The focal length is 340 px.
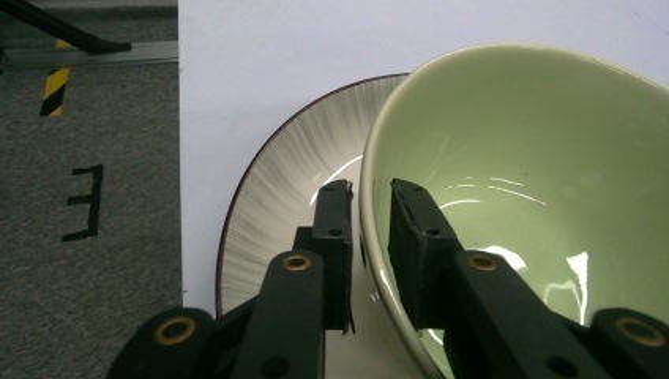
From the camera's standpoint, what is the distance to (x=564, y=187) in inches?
5.10

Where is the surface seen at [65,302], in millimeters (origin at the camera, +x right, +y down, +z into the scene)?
(-516, 216, 651)

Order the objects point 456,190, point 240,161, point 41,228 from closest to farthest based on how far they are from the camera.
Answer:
point 456,190 < point 240,161 < point 41,228

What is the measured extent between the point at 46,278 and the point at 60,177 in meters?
0.238

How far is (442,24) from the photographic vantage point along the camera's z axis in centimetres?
24.1

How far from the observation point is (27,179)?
2.513 feet

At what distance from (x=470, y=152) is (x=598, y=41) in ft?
0.696

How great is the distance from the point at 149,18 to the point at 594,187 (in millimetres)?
1293

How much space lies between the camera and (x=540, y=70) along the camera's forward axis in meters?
0.102

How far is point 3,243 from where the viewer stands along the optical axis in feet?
2.271

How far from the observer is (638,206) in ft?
0.375

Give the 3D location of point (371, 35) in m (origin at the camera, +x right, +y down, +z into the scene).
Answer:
(0.024, -0.102, 0.225)

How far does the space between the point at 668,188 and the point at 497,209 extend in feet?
0.167

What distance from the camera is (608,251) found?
12.5 cm

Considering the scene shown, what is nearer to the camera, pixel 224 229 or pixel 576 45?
pixel 224 229

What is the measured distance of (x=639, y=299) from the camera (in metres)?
0.112

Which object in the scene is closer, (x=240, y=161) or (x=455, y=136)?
(x=455, y=136)

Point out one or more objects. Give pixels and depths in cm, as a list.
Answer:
- plate (292,172): 14.3 cm
